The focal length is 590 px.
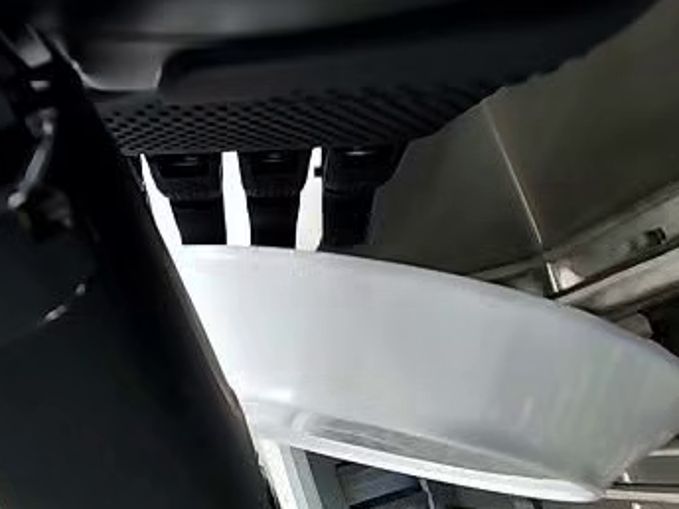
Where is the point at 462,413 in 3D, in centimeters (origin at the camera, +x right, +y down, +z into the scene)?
(2.6, 3.4, 13.0)

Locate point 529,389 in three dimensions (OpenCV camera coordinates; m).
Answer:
(0.040, 0.029, 0.134)

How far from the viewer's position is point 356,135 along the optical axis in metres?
0.083

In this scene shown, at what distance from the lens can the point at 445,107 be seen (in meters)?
0.074

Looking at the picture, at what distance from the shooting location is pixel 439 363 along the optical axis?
0.416 feet

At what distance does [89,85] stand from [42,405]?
0.105ft

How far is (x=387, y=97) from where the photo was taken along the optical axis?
70 mm

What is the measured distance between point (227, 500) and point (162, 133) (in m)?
0.048

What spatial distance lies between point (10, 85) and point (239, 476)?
0.159 ft

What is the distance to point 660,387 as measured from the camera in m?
0.149

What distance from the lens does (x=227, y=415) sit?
67 millimetres

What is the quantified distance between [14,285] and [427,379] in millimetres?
95

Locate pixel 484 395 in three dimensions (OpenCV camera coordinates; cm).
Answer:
(3.0, 3.0, 13.1)

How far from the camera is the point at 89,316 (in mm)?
51

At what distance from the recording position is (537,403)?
0.136m

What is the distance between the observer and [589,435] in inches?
5.68
